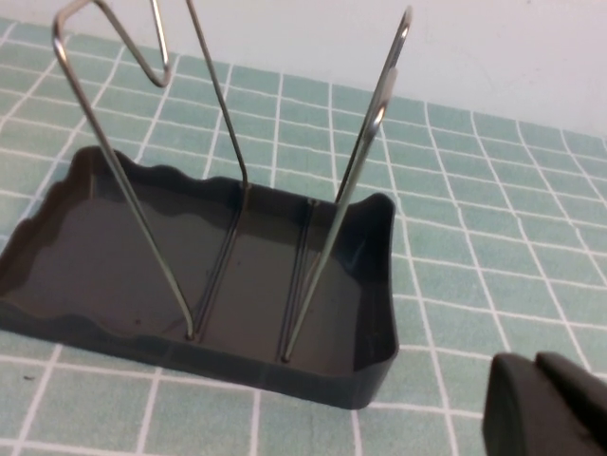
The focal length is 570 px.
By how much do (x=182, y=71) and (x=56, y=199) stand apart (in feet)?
0.873

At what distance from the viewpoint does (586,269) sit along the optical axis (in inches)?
19.92

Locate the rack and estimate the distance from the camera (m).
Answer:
(191, 275), 0.390 m

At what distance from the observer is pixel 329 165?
1.767 ft

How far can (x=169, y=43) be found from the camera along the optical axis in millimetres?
636

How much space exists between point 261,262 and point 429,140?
11.87 inches

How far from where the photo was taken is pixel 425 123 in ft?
2.168

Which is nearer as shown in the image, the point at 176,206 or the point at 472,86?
the point at 176,206

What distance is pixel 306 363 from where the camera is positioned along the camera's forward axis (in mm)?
353

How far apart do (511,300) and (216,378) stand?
24.5cm

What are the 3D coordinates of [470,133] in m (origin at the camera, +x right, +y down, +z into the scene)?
(0.194, -0.123, 0.664)

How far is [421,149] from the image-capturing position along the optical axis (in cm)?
61.1

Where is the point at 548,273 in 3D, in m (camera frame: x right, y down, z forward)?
(0.208, 0.027, 0.489)

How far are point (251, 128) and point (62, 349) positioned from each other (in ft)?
0.986

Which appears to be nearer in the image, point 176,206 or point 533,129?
point 176,206

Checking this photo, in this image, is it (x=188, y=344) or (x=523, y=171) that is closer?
(x=188, y=344)

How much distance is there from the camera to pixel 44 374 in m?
0.311

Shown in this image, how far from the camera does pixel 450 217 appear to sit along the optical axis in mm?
523
